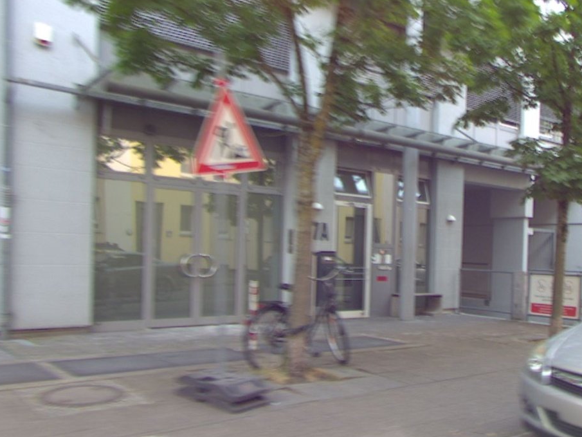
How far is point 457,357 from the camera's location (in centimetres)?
806

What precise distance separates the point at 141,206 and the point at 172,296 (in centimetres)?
151

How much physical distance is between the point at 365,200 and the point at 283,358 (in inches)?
266

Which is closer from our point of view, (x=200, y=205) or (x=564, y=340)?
(x=564, y=340)

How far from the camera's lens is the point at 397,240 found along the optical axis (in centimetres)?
1353

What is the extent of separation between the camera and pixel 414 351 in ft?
27.7

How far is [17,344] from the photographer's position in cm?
841

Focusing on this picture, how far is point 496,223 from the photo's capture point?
17.3 metres

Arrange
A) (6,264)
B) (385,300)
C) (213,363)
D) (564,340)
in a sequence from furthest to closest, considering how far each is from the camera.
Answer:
(385,300)
(6,264)
(213,363)
(564,340)

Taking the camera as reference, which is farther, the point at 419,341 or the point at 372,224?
the point at 372,224

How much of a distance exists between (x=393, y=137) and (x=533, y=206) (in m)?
6.78

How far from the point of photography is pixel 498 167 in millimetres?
15760

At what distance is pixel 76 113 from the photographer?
982 centimetres

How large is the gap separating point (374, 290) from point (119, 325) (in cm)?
531

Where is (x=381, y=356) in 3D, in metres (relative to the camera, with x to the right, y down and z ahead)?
(1.16, 1.69, 7.96)

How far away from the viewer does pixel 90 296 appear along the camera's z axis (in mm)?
9994

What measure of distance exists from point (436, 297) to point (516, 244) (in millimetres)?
4132

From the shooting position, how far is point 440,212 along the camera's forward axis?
1415cm

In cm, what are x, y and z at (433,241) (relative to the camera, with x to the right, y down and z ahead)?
(320, 50, 1411)

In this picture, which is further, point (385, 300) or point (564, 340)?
point (385, 300)

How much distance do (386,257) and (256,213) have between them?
124 inches

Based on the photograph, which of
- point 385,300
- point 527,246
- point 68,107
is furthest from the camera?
point 527,246

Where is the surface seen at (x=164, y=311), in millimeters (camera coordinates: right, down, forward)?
(-2064, 1477, 10668)
